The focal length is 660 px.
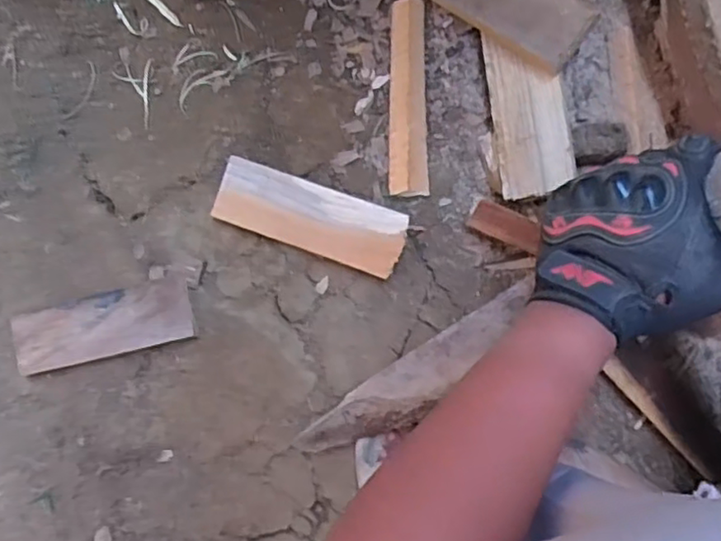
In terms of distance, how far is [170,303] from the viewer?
2.001ft

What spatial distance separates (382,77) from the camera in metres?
0.606

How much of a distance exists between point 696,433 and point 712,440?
14 mm

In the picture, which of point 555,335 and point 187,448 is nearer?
point 555,335

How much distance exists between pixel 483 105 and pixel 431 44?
7.4cm

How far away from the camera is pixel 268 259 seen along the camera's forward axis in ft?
2.016

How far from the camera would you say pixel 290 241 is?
0.603m

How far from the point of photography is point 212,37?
633 mm

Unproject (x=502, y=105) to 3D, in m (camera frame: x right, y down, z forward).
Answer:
(0.123, -0.143, 0.568)

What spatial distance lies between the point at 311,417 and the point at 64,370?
246 millimetres

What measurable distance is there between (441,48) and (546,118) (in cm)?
12.2

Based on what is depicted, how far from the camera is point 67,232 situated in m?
0.653

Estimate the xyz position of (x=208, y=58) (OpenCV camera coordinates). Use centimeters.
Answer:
(-14.7, -20.5, 63.1)

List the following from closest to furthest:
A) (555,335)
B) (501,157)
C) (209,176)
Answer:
(555,335) → (501,157) → (209,176)

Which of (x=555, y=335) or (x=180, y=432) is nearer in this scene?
(x=555, y=335)

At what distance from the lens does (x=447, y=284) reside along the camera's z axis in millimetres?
594

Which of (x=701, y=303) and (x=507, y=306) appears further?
(x=507, y=306)

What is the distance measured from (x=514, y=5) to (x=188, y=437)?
0.483 m

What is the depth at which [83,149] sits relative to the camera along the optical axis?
2.131ft

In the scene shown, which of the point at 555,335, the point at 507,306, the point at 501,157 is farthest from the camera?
the point at 501,157

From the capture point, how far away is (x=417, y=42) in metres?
0.594

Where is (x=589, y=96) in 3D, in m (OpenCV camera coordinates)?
(0.205, -0.155, 0.585)

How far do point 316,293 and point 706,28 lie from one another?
1.238 ft
